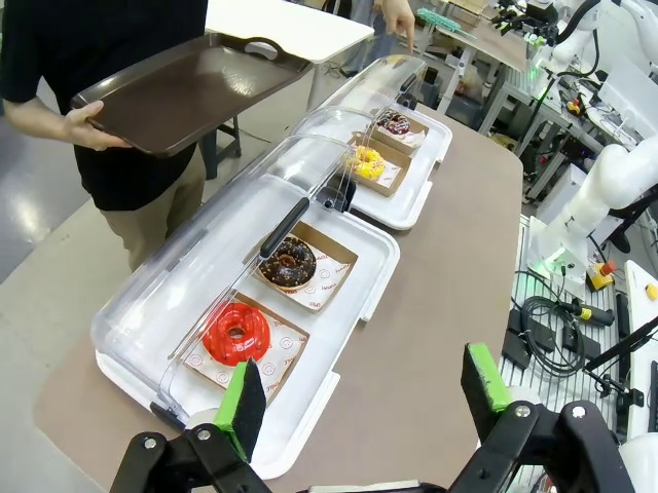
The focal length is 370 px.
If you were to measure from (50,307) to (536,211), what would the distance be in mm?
2992

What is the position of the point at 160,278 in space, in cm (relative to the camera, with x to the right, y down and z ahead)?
(-17.5, 2.9, 36.4)

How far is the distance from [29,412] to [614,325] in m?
2.085

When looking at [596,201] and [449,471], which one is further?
[596,201]

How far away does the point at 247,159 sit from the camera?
2010mm

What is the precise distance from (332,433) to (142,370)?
10.73 inches

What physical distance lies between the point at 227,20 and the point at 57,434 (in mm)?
1423

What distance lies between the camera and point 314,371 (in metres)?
0.500

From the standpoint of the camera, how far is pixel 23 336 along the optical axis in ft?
3.793

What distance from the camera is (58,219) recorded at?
4.961 ft

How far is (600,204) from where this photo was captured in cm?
78.4

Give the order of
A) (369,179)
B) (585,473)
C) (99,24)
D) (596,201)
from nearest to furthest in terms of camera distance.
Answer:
(585,473), (99,24), (369,179), (596,201)

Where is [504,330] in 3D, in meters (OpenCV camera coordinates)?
(0.327, 0.146, 0.627)

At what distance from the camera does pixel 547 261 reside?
0.939 m

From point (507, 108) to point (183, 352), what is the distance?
10.997ft

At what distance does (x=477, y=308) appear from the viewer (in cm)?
64.1

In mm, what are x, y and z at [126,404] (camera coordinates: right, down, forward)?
(-265, 202, 414)

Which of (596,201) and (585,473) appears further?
(596,201)

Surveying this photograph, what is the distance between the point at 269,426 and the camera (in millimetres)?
442

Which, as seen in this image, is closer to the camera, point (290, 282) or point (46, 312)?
point (290, 282)

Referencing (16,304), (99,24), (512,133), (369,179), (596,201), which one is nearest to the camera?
(99,24)

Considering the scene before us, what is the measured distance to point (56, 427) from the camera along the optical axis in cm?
36.2

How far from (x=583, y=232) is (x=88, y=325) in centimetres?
175.7
